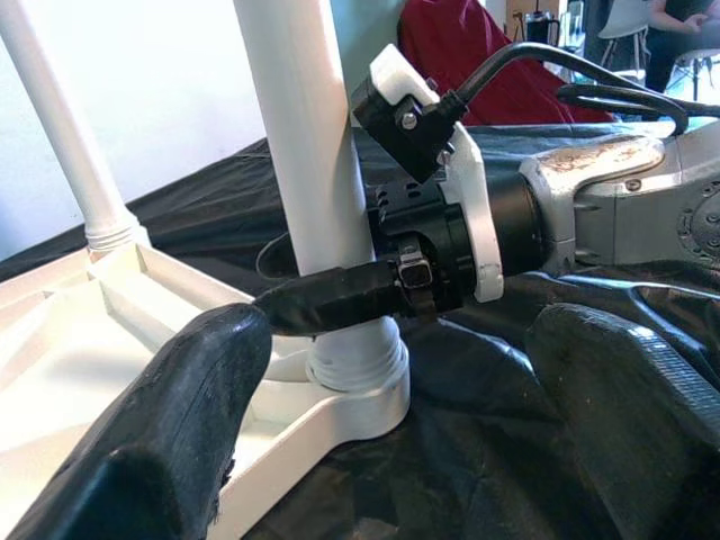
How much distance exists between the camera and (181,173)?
2.268ft

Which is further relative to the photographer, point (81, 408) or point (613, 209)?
point (81, 408)

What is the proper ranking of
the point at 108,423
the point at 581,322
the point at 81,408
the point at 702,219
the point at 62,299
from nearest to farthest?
the point at 108,423
the point at 581,322
the point at 702,219
the point at 81,408
the point at 62,299

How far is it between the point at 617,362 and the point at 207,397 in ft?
0.214

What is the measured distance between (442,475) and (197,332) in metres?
0.151

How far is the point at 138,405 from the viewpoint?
62 millimetres

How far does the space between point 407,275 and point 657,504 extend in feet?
0.399

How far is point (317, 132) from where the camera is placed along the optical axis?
176 mm

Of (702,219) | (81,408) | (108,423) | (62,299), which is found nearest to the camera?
(108,423)

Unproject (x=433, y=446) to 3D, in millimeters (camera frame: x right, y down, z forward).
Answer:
(30, 79, 207)

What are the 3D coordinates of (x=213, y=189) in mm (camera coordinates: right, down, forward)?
(-197, -105, 589)

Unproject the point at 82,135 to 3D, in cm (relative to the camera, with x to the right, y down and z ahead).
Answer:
(-21.9, -10.5, 35.1)

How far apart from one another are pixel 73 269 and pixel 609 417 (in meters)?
0.393

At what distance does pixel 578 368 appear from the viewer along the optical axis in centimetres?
8.4

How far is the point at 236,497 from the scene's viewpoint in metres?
0.175

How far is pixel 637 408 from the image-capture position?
0.069 m

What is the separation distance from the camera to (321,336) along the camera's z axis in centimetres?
21.1

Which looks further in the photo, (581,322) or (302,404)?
(302,404)

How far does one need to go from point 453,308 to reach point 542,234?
51 mm

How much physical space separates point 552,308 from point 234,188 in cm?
52.7

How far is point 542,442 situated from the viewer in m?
0.196

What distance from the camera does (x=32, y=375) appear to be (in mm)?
285

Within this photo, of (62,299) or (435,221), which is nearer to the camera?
(435,221)
